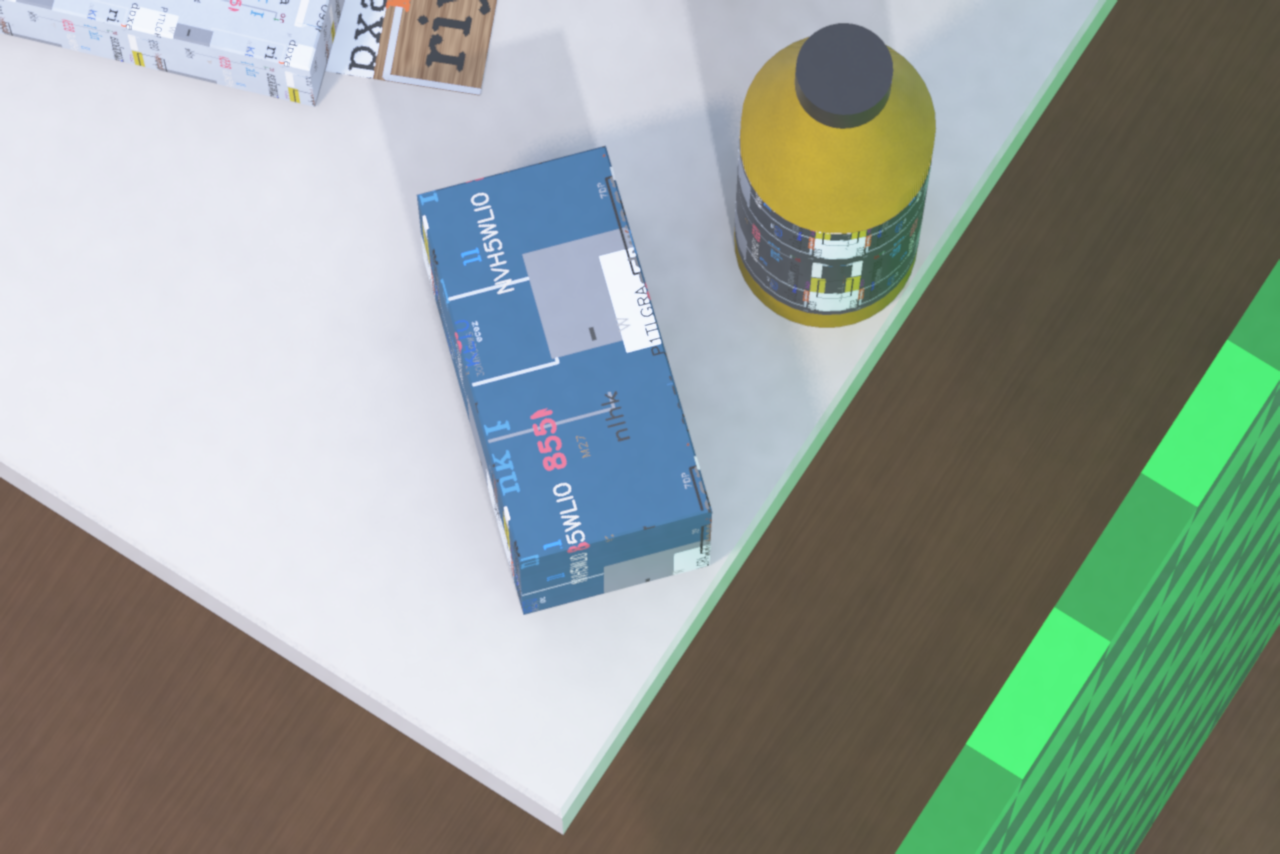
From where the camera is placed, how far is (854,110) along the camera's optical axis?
1724 mm

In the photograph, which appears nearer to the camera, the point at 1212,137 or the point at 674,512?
the point at 674,512

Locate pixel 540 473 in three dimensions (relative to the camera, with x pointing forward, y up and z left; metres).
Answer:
(1.794, -0.015, 0.032)

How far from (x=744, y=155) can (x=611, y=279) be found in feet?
0.22

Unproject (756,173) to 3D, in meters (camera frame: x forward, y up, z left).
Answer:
(1.772, 0.080, -0.037)

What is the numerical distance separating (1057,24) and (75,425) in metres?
0.36

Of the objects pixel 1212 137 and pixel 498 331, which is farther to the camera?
pixel 1212 137

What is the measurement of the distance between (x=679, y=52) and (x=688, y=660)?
2.933 ft

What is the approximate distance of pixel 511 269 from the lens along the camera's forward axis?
1.81 meters

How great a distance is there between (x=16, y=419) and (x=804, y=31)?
297 mm

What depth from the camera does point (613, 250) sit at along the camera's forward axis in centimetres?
181.6

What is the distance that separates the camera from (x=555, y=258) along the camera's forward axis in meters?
1.81

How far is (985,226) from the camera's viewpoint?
283.2 cm

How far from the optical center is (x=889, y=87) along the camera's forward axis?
172.6cm

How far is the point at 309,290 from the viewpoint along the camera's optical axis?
6.180ft

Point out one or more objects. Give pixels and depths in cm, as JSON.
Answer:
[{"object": "box", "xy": [565, 380], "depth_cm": 180.3}]

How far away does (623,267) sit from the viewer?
181.4 cm

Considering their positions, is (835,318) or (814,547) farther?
(814,547)
